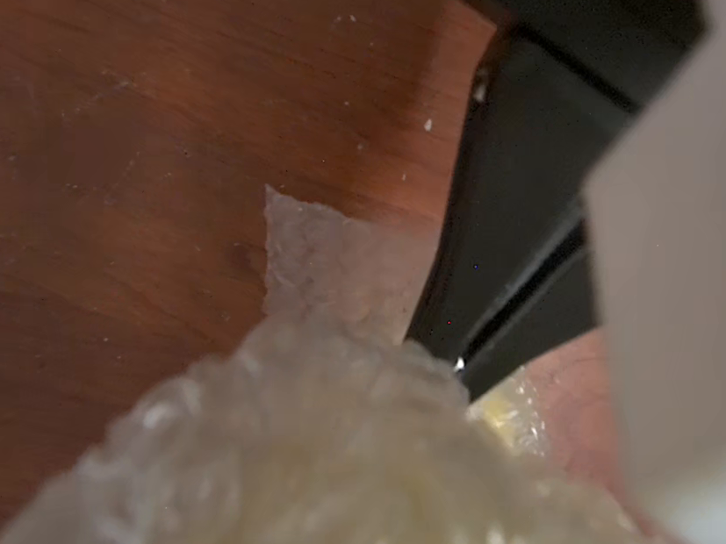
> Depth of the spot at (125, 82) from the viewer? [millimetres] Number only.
176
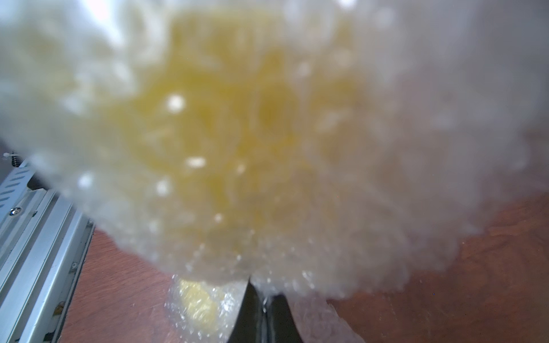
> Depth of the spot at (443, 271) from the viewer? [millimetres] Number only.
137
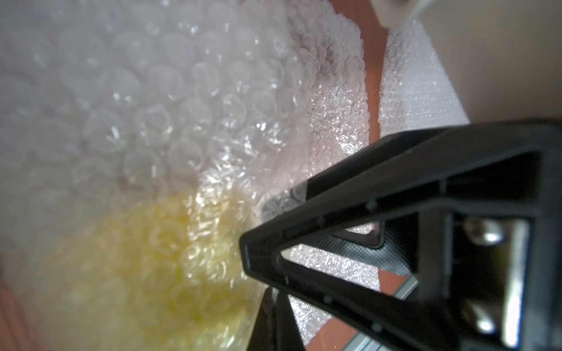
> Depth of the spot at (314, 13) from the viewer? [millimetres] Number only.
159
